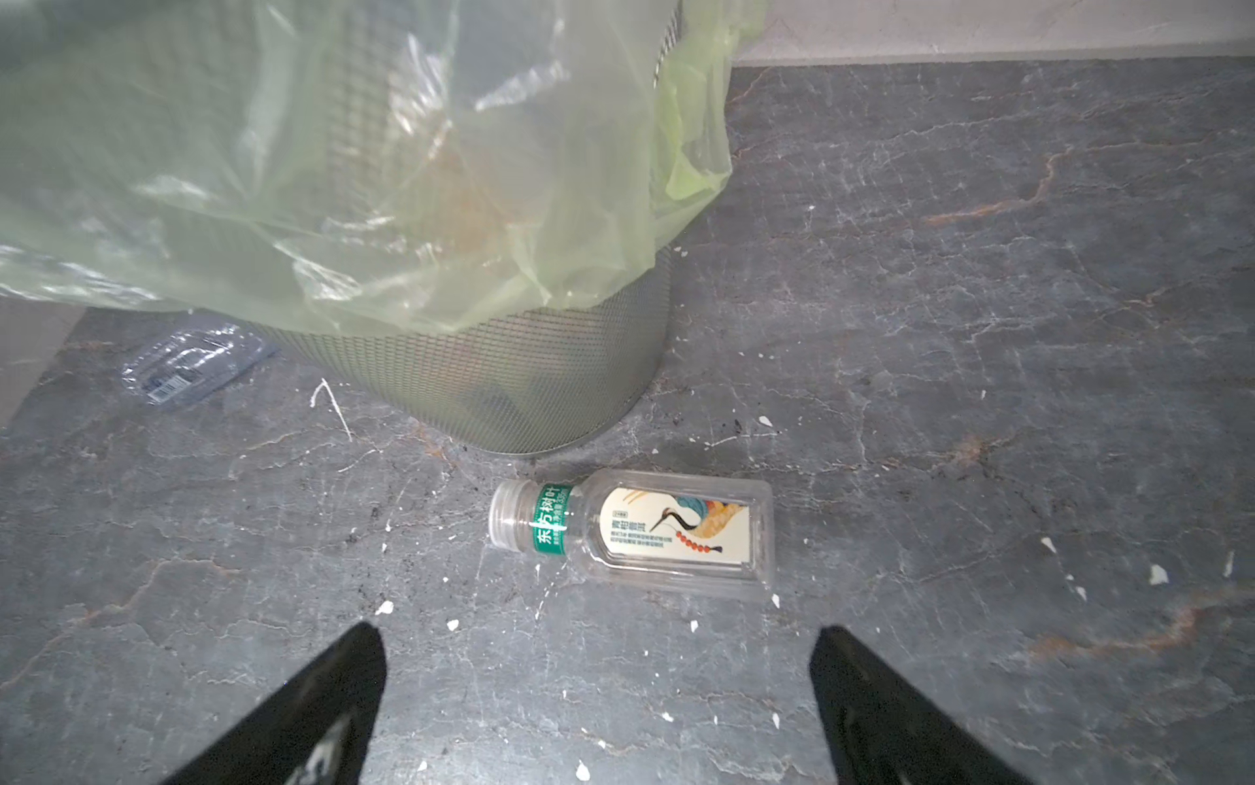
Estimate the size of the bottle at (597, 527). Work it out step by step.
Actual size ≈ 15.9 cm
Opposite edges: (490, 519), (772, 541)
Size in pixels = √((772 − 490)² + (541 − 519)²) = 283 px
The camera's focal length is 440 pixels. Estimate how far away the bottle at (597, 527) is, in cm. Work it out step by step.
Distance from the camera = focal length × actual size / size in pixels = 440 × 15.9 / 283 = 24.7 cm
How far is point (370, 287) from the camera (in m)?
0.106
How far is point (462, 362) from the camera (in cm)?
17.7
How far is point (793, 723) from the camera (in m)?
0.239
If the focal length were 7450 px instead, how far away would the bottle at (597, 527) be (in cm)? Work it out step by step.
Distance from the camera = focal length × actual size / size in pixels = 7450 × 15.9 / 283 = 418.6 cm
